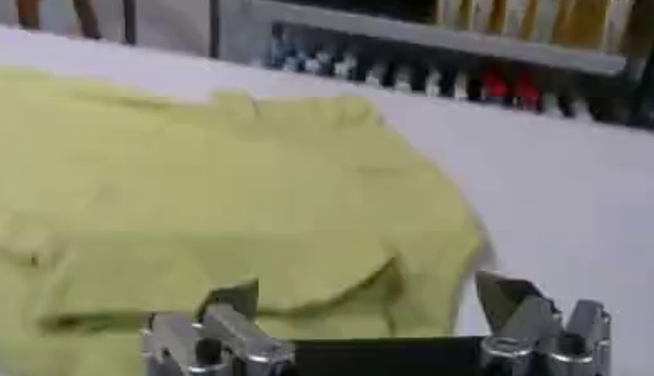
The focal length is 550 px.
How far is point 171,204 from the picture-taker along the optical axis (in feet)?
1.118

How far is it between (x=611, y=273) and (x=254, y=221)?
0.213 metres

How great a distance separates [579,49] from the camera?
3.890 feet

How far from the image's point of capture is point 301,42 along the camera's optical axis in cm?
154.3

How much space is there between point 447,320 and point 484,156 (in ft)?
0.718

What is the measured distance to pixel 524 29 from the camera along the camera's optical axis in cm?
120.0

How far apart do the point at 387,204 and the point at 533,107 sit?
1.007 metres

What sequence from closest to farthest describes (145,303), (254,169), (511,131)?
(145,303) < (254,169) < (511,131)

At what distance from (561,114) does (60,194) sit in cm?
115.8

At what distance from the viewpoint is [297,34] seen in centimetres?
154.9

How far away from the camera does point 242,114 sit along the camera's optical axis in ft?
1.572

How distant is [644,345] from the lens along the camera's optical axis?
26.3cm

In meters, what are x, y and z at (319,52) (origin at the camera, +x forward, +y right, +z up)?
(1.421, -0.018, 0.349)

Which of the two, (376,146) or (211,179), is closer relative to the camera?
(211,179)

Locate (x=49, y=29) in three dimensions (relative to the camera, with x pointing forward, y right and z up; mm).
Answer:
(2131, -1052, 602)

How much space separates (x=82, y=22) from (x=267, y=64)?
21.50 inches

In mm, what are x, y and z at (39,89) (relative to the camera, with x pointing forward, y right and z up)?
(488, -248, 85)

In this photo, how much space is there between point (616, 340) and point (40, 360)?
0.260 m

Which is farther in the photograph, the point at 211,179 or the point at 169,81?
the point at 169,81

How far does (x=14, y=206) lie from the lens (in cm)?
32.3

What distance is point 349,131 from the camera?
47.4 centimetres

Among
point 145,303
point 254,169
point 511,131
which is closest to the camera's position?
point 145,303
